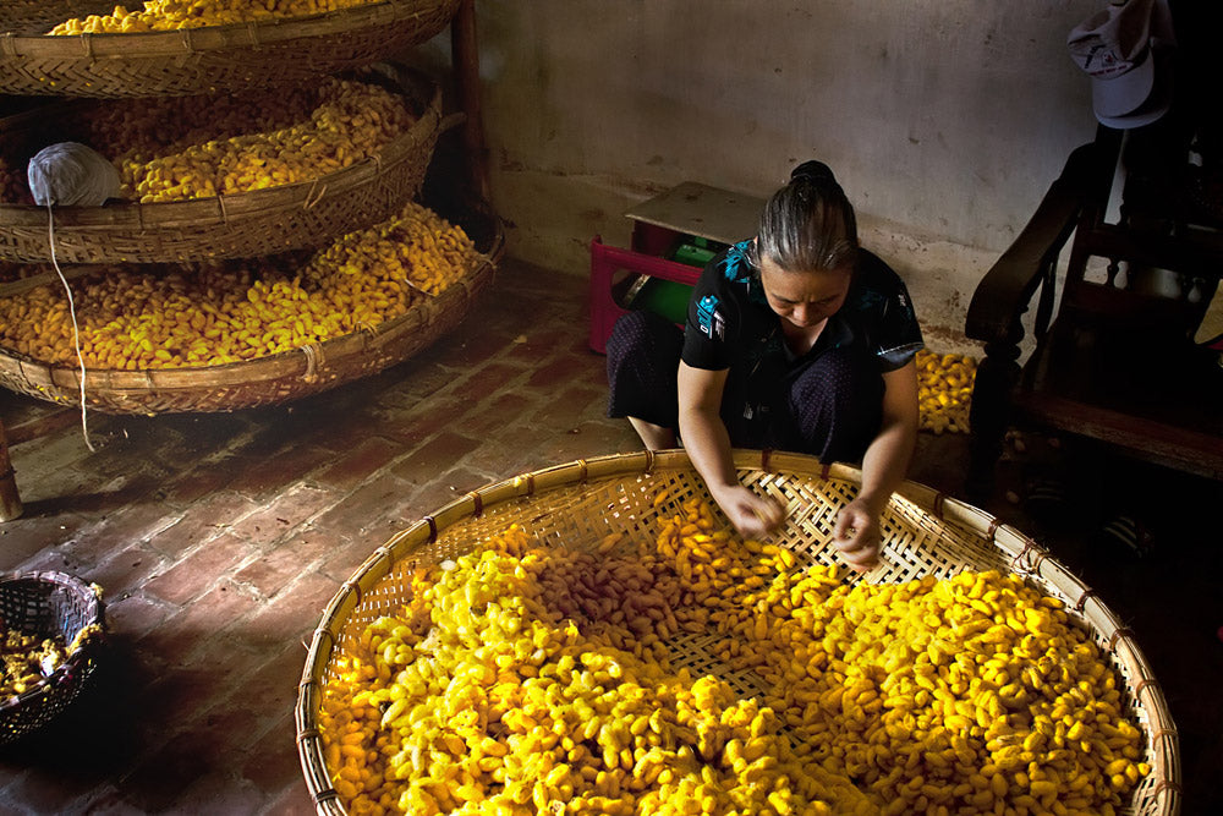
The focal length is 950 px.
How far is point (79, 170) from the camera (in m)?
2.63
